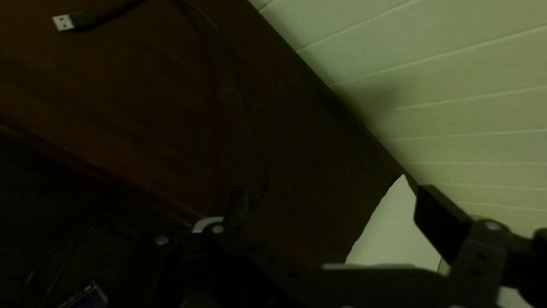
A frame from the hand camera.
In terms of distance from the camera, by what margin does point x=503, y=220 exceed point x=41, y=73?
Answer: 39.5 centimeters.
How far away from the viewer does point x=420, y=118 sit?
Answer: 51.0 centimeters.
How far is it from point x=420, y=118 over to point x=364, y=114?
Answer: 9.5 centimeters.
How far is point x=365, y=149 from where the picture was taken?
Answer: 54.8 centimeters.
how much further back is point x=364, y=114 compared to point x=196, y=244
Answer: 45.2 centimeters.
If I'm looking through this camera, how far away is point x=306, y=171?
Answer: 46.7 centimeters.
